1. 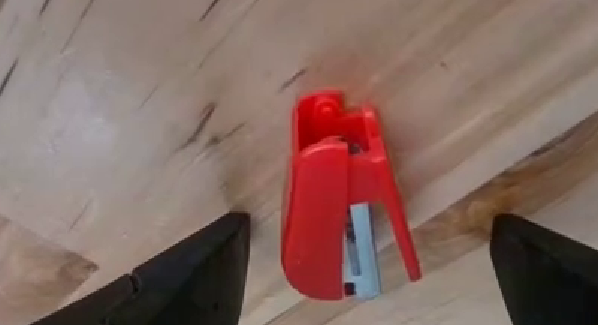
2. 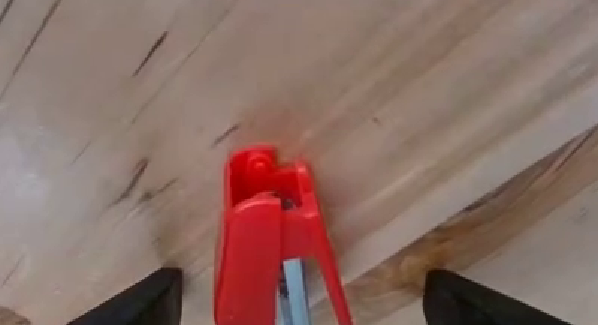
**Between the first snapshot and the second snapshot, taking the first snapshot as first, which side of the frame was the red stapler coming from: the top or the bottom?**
the top

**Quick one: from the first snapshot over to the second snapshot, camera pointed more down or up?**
up

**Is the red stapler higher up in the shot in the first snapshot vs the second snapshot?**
yes

